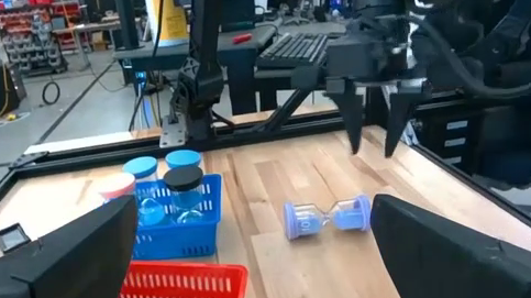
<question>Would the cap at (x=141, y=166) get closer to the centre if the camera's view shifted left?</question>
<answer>yes</answer>
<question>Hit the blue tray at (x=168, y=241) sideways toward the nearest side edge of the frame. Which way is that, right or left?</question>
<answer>left</answer>
